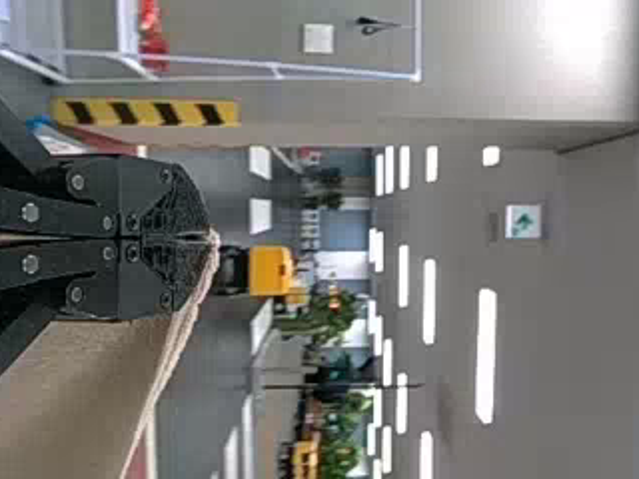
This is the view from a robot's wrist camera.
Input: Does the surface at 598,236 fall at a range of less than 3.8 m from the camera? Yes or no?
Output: yes
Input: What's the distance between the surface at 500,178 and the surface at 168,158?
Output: The distance is about 2.77 m.
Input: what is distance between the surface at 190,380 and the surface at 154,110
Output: It comes to 2.68 m.
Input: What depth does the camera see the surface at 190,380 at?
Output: 3.90 m.
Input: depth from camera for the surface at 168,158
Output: The surface at 168,158 sits about 3.46 m away.
